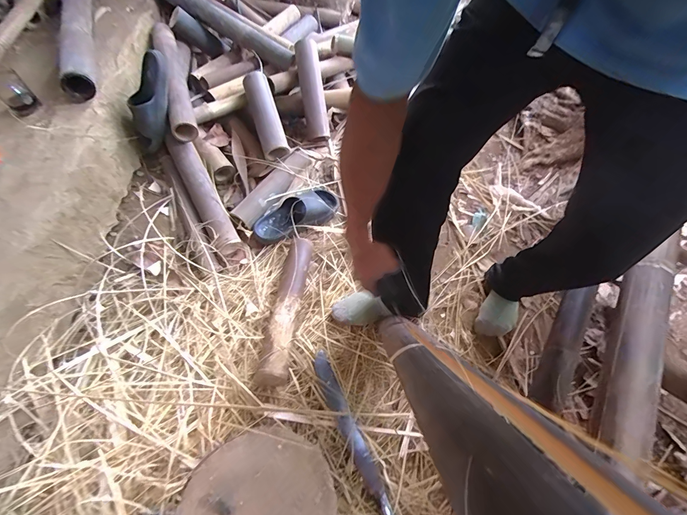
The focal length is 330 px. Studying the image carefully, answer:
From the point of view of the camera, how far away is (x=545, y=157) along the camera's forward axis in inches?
42.51

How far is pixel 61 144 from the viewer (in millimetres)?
777

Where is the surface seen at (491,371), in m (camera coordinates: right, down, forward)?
(0.363, 0.281, 0.799)

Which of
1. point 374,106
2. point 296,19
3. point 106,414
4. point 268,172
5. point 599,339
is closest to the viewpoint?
point 374,106

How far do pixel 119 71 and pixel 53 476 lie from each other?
1.051m

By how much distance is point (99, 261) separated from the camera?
81.6cm

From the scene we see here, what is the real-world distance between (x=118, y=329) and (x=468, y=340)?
33.08 inches

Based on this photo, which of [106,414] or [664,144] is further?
[106,414]

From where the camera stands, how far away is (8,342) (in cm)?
61.7

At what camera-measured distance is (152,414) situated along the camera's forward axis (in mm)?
670

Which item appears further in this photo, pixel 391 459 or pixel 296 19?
pixel 296 19

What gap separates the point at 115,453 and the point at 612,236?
93.5 centimetres

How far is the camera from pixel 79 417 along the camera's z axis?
24.52 inches

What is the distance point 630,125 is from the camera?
443 mm

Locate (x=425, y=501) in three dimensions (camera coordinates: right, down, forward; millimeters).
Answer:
(165, 491, 656)

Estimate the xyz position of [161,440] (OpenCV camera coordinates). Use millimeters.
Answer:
(-368, 371, 658)

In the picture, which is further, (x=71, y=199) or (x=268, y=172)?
(x=268, y=172)

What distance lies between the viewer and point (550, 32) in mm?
391

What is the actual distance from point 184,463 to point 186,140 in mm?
820

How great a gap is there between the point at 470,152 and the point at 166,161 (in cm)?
90.4

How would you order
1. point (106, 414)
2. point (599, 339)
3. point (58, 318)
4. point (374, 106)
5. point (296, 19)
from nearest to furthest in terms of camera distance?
1. point (374, 106)
2. point (106, 414)
3. point (58, 318)
4. point (599, 339)
5. point (296, 19)

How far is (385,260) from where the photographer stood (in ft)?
1.904

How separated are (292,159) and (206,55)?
0.659 metres
